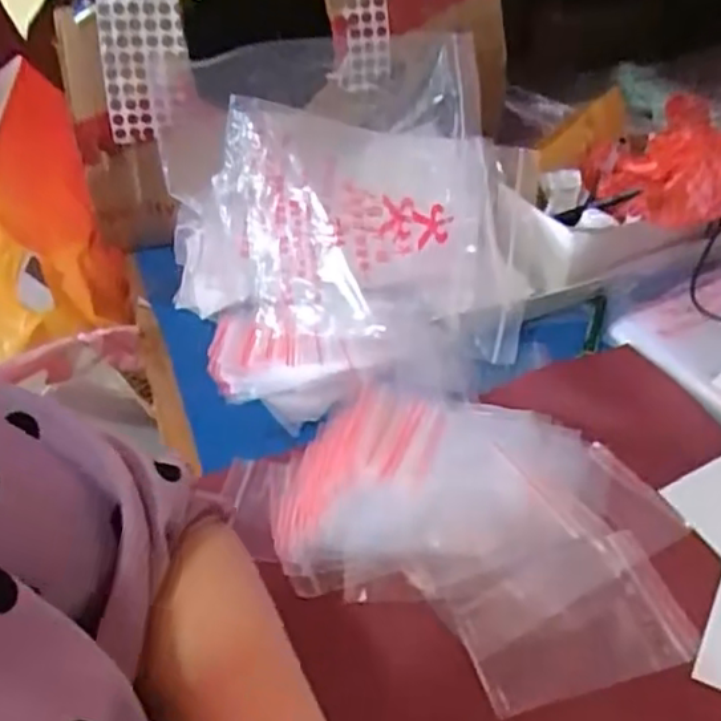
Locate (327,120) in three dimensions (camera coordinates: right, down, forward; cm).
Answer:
(-2.9, -20.7, 70.8)

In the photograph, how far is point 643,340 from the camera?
630 millimetres

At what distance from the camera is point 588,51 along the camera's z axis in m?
1.080

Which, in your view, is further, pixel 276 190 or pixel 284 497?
pixel 276 190

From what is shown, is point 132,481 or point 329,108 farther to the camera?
point 329,108

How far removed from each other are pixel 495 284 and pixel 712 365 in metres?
0.170

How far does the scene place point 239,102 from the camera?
67.7cm

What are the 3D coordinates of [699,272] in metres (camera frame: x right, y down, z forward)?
(0.293, -0.076, 0.708)

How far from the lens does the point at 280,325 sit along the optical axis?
652 mm

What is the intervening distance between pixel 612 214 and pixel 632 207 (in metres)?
0.017

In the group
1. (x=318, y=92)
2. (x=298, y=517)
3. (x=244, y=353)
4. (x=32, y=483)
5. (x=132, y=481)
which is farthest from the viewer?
(x=318, y=92)

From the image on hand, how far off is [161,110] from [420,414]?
34.1 centimetres

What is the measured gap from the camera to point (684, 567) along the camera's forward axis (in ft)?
1.570

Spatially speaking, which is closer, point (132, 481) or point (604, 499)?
point (132, 481)

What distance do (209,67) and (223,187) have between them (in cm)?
10.5

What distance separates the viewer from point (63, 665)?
25.9cm

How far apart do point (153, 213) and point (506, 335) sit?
1.095ft

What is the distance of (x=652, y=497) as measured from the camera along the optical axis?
1.713 feet

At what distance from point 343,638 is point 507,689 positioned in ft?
0.310

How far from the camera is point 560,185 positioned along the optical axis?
28.73 inches

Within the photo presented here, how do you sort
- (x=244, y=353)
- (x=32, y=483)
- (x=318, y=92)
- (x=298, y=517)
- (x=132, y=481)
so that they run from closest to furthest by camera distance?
(x=32, y=483) < (x=132, y=481) < (x=298, y=517) < (x=244, y=353) < (x=318, y=92)

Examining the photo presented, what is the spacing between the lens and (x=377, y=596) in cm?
47.2

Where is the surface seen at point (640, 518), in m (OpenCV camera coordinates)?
(0.175, 0.099, 0.510)
